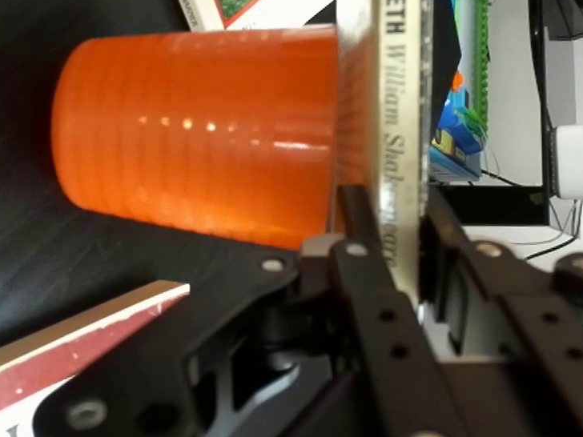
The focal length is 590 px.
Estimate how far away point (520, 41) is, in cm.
114.7
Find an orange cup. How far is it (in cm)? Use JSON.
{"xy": [194, 112], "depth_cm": 17.8}
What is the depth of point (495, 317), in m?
0.101
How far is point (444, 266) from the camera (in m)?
0.131
